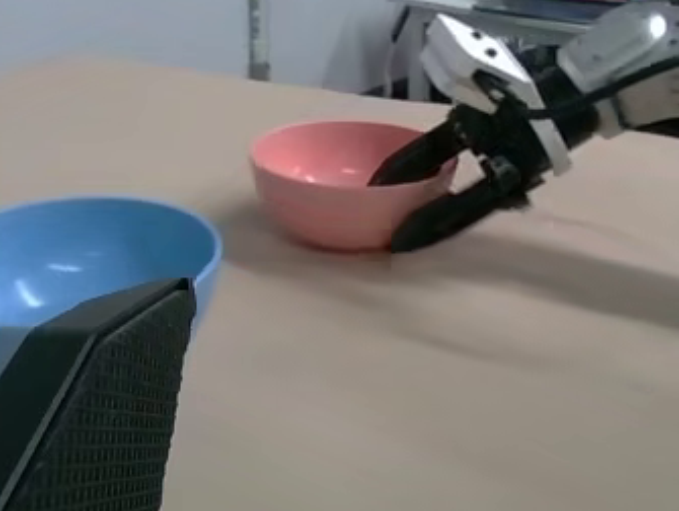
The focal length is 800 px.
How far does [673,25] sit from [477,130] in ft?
0.38

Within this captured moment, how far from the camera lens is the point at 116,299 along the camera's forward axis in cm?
9.3

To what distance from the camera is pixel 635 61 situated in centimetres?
40.6

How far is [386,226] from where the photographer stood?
1.538 feet

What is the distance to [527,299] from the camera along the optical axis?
1.430 feet

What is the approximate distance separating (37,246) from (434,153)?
228 millimetres

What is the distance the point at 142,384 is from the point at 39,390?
16 millimetres

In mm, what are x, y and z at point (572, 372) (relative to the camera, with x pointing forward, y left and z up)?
(373, -110, -55)

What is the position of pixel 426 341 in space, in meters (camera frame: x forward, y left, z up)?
(0.397, -0.044, -0.043)

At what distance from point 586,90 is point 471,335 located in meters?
0.14

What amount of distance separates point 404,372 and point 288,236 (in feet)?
0.52

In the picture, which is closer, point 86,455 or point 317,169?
point 86,455

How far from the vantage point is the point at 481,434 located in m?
0.33

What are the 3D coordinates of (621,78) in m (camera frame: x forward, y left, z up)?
(0.408, -0.148, 0.093)

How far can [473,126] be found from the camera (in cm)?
43.9

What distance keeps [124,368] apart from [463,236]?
438mm

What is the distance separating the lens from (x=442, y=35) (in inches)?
16.50

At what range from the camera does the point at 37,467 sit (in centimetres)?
6.4

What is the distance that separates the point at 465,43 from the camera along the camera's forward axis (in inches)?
16.21

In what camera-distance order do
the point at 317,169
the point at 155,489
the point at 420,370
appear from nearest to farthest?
the point at 155,489
the point at 420,370
the point at 317,169

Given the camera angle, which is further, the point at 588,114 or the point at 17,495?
the point at 588,114

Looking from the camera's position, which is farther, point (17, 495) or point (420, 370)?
point (420, 370)

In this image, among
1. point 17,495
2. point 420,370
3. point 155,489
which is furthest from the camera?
point 420,370
